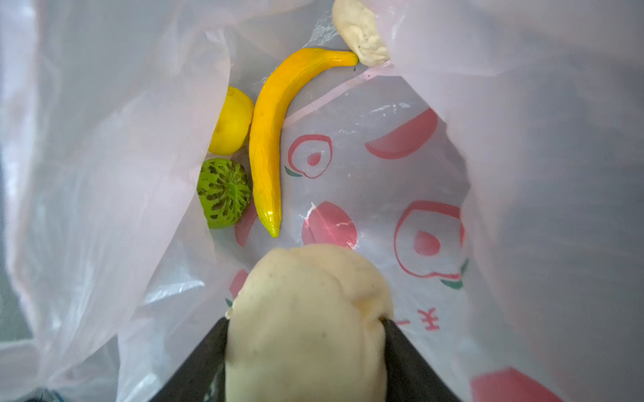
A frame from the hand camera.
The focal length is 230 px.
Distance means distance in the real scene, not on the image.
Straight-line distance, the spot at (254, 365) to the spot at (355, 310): 3.6 centimetres.
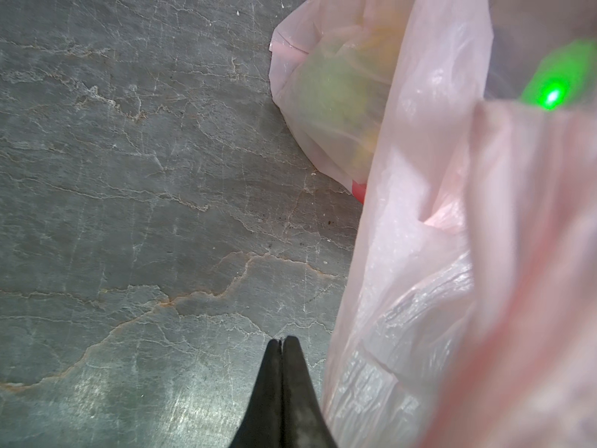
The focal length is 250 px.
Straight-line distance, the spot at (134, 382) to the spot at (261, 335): 8.4 centimetres.
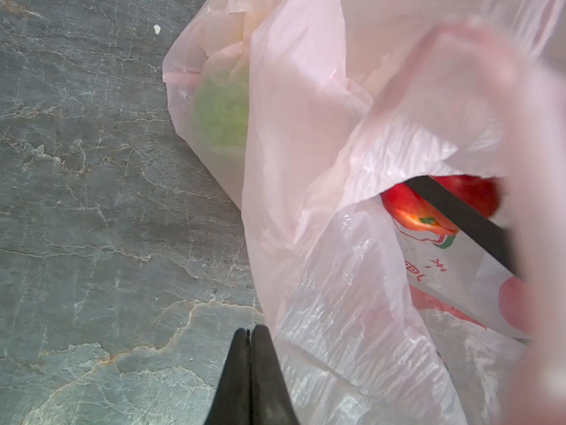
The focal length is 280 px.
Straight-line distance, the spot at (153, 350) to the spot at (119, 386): 2.7 centimetres.
